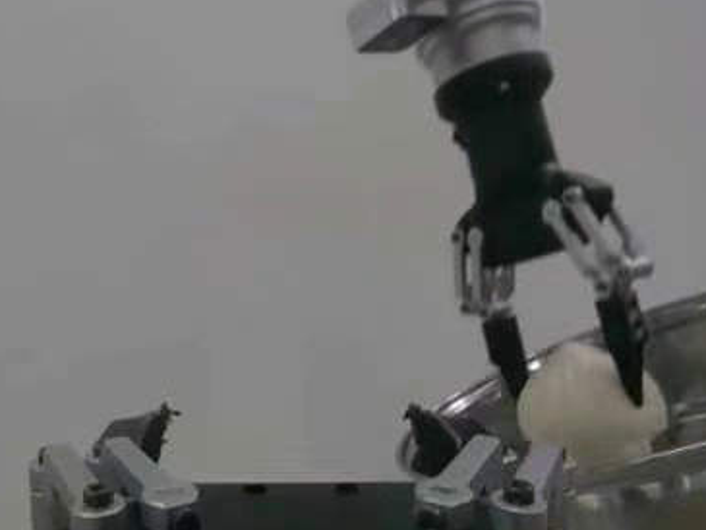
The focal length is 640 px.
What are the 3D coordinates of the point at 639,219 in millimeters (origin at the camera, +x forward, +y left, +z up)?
(806, -332, 53)

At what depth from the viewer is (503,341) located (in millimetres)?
391

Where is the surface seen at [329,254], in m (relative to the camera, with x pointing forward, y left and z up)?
(0.698, 0.027, 0.011)

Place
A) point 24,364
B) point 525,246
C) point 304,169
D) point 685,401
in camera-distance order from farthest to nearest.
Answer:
point 304,169
point 24,364
point 685,401
point 525,246

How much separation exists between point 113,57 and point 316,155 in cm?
24.6

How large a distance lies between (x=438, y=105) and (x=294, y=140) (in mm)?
349

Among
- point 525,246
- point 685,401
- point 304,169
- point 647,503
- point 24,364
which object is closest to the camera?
point 647,503

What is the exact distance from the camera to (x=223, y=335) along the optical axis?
0.66 metres

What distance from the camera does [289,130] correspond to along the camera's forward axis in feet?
2.31

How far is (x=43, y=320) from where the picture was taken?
61.2cm

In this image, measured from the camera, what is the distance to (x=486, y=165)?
14.41 inches

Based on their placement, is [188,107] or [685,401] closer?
[685,401]

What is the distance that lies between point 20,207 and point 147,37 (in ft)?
0.76

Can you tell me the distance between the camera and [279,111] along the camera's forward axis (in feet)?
2.31

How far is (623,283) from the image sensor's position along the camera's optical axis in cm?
32.3

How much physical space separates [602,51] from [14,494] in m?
0.84

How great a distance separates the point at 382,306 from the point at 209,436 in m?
0.23

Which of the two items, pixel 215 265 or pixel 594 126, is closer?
pixel 215 265

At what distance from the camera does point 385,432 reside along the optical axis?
0.69m

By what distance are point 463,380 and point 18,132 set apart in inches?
21.46

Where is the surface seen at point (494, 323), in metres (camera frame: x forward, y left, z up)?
(0.390, -0.081, -0.035)

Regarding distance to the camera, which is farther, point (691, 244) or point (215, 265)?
point (691, 244)

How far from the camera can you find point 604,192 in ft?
1.12
